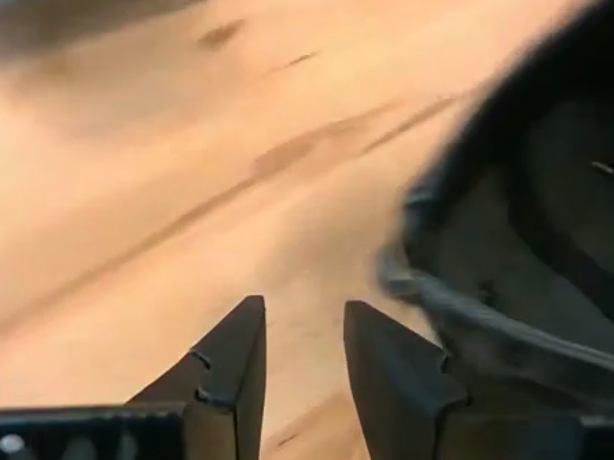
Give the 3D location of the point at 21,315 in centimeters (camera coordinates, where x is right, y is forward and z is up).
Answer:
(-12.6, 18.4, -3.8)

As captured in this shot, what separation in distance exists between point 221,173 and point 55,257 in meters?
0.09

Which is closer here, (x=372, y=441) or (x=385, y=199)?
(x=372, y=441)

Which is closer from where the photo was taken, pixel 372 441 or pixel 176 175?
pixel 372 441

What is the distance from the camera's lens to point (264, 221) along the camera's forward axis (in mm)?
218

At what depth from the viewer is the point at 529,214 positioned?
0.26 metres

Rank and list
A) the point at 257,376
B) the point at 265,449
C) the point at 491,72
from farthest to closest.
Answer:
the point at 491,72 > the point at 265,449 > the point at 257,376

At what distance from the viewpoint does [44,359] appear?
184 millimetres

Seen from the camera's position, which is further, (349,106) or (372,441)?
(349,106)

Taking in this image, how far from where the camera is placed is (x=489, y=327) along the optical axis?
238mm

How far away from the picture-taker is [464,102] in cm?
25.6

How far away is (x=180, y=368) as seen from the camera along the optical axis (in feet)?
0.22

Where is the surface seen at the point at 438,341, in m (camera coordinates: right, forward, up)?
(0.067, 0.232, -0.057)

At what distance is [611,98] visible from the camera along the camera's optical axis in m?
0.28

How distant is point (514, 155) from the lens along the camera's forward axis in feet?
0.86

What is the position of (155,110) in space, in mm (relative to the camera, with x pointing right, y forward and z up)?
(-74, 212, 58)

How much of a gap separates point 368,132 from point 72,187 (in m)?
0.15

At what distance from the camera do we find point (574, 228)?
0.26 m

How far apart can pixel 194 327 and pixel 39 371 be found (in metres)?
0.07

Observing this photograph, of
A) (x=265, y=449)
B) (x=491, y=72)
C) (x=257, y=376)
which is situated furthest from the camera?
(x=491, y=72)

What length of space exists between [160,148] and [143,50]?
0.05 meters

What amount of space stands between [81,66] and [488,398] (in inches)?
8.70

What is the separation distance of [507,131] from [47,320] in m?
0.26
